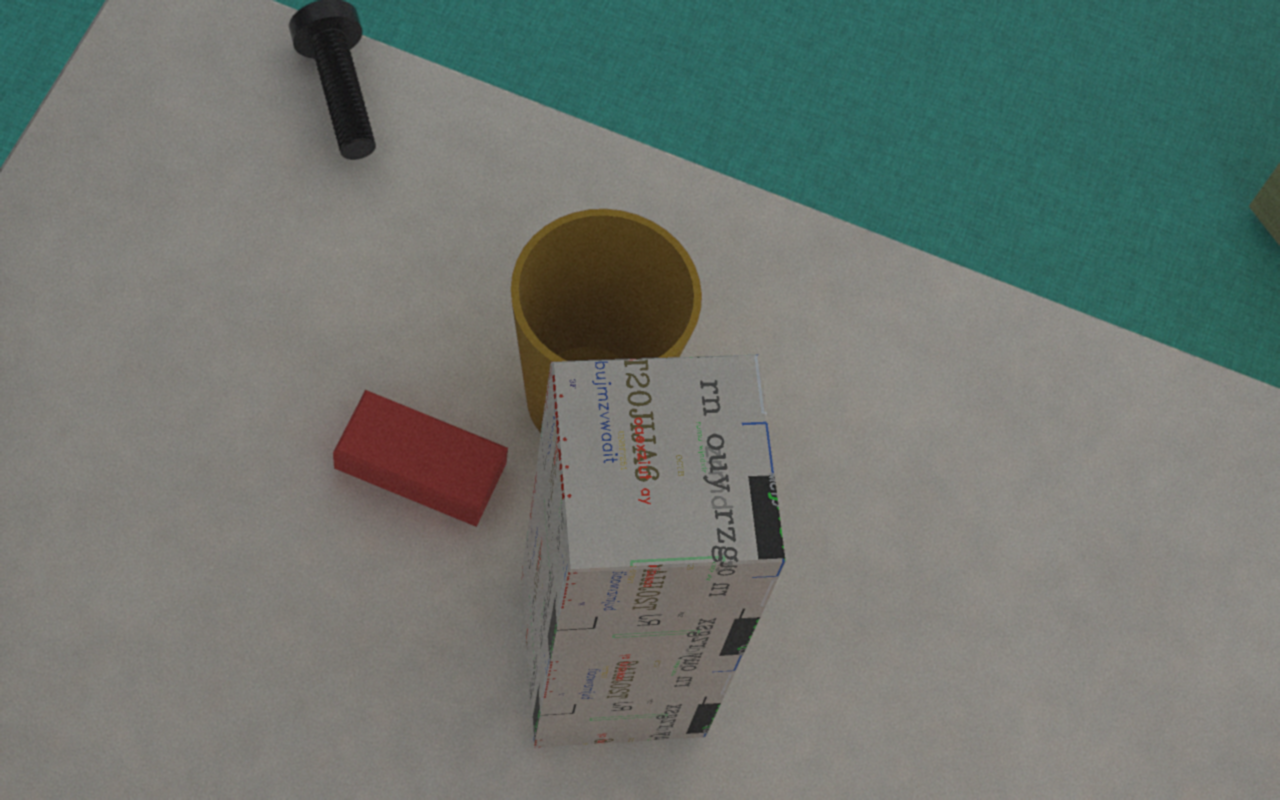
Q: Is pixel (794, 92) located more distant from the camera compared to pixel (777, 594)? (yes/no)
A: yes
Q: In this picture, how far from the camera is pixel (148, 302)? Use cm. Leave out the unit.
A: 85.8
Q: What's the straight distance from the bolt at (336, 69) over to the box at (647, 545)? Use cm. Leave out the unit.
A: 34.2
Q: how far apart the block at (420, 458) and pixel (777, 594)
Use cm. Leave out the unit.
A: 15.0
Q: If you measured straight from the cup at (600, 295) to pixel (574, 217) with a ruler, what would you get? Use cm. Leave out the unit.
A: 5.4
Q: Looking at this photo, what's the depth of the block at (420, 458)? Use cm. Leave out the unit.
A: 82.0
